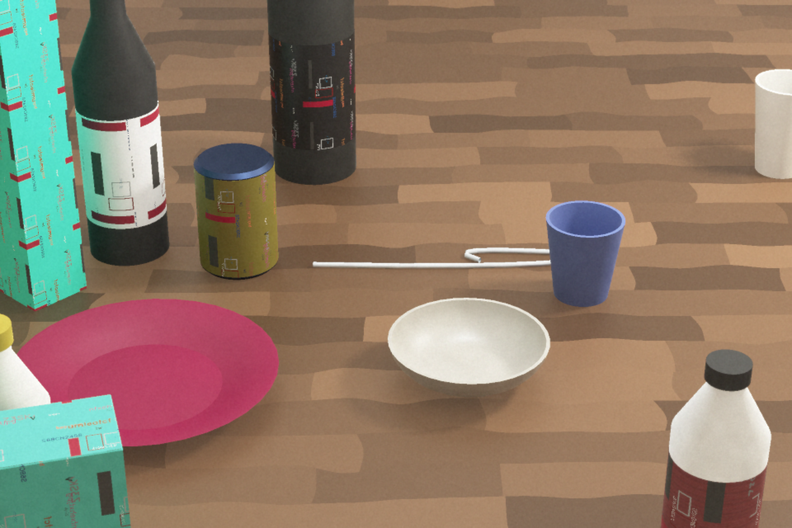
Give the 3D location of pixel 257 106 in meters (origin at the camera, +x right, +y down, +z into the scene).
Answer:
(-0.160, -0.182, 1.828)

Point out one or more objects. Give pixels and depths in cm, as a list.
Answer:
- can [236,210]: 143.6 cm

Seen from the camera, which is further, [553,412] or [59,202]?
[59,202]

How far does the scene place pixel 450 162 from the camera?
1.699 metres

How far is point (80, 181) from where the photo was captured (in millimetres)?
1657

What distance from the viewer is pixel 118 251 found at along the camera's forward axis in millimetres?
1492

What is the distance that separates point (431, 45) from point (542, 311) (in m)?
0.657

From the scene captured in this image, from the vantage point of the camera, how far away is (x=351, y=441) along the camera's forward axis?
1.252m

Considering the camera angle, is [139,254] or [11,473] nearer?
[11,473]

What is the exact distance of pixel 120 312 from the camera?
4.559 feet

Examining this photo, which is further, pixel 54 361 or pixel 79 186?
pixel 79 186

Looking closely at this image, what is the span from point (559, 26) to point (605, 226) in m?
0.668

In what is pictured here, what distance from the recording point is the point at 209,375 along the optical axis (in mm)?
1327

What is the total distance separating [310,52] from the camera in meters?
1.578

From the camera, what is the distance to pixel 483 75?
6.268 ft

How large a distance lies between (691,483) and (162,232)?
651 millimetres

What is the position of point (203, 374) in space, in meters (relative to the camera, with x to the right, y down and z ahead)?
(-0.162, 0.093, 1.329)

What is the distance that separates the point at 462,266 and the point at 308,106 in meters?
0.250
